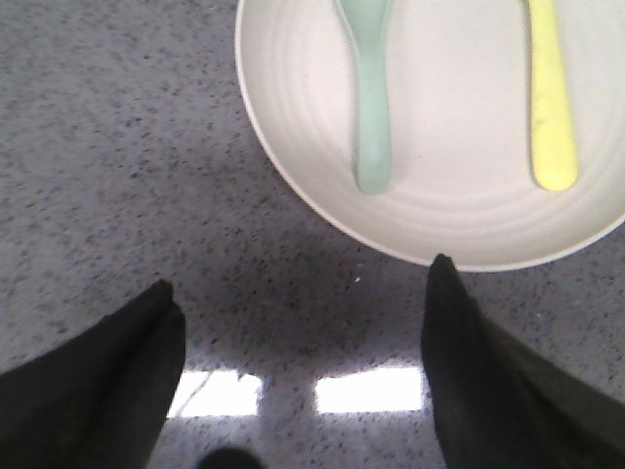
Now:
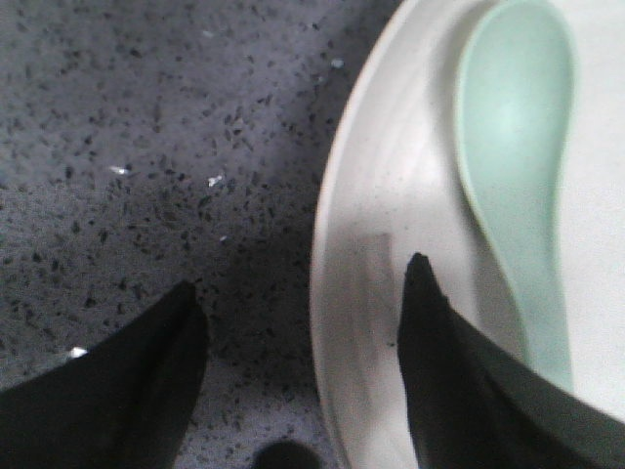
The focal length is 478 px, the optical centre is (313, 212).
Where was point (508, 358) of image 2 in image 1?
on the gripper
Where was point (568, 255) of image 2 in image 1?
[409, 57]
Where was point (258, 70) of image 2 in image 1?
out of view
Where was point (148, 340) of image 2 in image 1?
on the gripper
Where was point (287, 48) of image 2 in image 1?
out of view
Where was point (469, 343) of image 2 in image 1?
on the gripper
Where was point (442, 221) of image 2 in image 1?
[327, 28]
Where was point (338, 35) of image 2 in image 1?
out of view
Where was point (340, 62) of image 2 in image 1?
out of view
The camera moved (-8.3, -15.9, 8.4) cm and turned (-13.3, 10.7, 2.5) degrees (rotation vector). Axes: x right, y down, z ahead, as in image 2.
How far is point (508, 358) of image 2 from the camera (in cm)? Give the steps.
In image 1: it moves with the camera, so can't triangulate
Estimated depth ≈ 8.4 cm
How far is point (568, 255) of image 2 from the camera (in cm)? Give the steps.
In image 1: (409, 57)
Lens distortion: small
Corrected for the turn = (409, 57) rotated by (13.3, -10.7, -2.5) degrees = (314, -76)
Disparity in y = -76 - 255 = -331 px
Pixels from centre = -76 - 212 = -288 px
Depth = (focal length × move down - pixels from centre × move ahead) / disparity = (478 × (-15.9) - (-288) × 8.4) / (-331) = (-7600.2 - (-2419.2)) / (-331) = -5181 / (-331) = 15.7 cm
